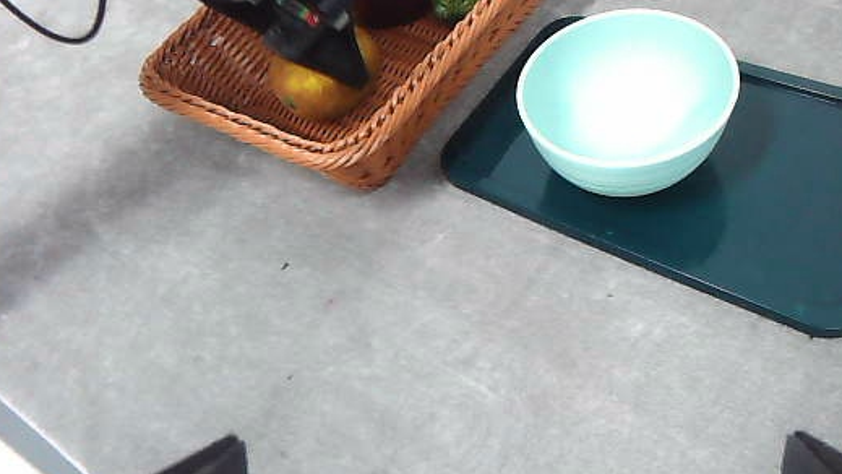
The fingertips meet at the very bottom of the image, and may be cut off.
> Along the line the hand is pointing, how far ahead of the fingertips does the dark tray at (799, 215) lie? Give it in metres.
0.28 metres more.
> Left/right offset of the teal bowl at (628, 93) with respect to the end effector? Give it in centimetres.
Maybe 7 centimetres to the right.
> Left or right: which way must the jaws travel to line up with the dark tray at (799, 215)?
The dark tray at (799, 215)? right.
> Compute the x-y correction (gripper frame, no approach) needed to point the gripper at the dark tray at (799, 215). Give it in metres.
Move the gripper 0.16 metres to the right and 0.04 metres down.
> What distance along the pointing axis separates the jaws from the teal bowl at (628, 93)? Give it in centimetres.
Still 36 centimetres.
